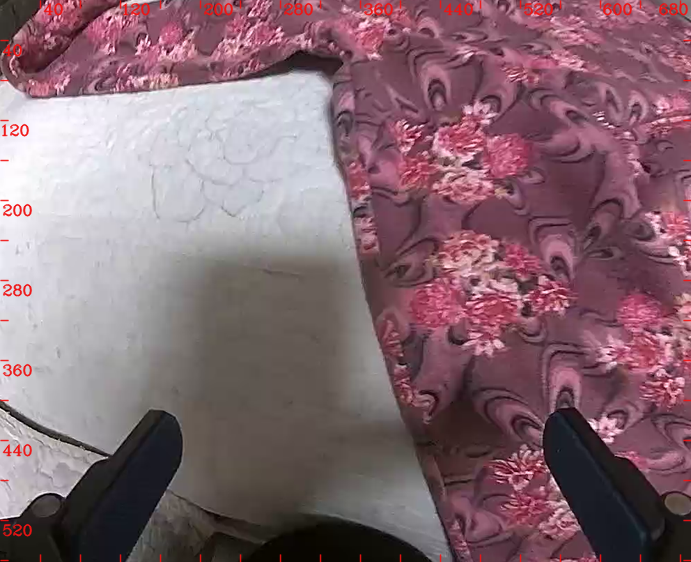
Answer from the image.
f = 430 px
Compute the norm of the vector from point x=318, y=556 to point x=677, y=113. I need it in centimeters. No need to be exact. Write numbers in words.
Thirty-two centimetres.
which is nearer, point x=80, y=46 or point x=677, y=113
Point x=677, y=113.
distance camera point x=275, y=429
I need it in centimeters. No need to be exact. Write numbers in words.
Eighteen centimetres.
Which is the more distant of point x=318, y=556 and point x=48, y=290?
Point x=48, y=290.
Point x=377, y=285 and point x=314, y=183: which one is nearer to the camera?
Point x=377, y=285.
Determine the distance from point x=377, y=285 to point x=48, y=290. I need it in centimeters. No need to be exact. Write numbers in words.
Eighteen centimetres.
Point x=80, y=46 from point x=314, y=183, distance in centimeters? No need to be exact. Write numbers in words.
Twenty-six centimetres.
